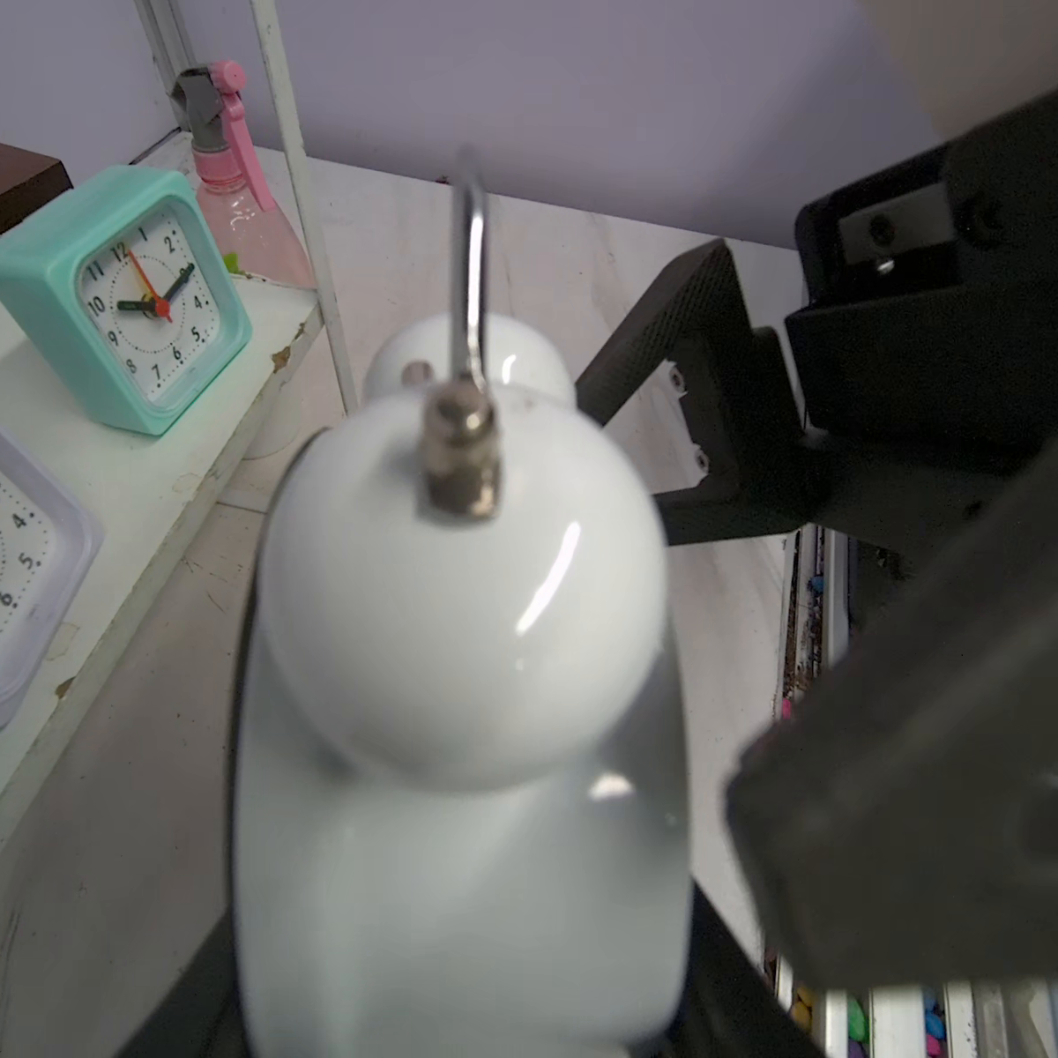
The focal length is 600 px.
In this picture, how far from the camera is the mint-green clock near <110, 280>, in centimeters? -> 18.1 centimeters.
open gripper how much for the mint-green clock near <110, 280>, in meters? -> 0.065 meters.
